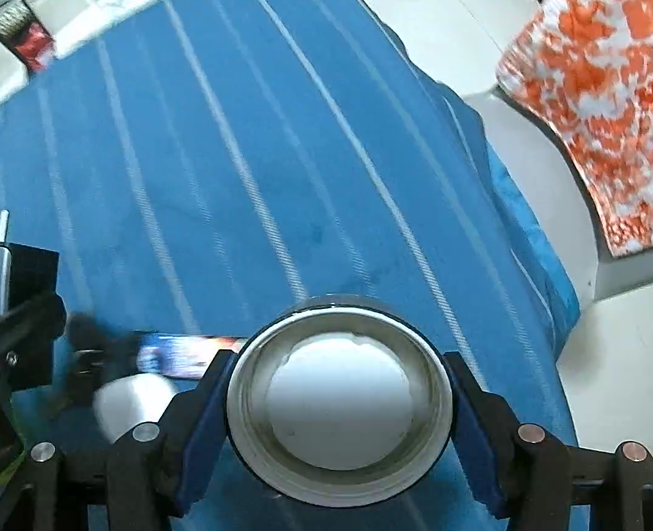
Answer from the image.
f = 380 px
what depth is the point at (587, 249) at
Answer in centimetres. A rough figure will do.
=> about 48 centimetres
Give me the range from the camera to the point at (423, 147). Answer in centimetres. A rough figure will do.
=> about 21 centimetres
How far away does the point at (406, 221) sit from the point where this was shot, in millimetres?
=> about 205 millimetres
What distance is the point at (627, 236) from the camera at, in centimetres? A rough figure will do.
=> about 41 centimetres
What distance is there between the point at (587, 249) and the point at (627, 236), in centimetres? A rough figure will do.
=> about 8 centimetres
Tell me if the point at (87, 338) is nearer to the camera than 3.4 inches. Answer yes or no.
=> no
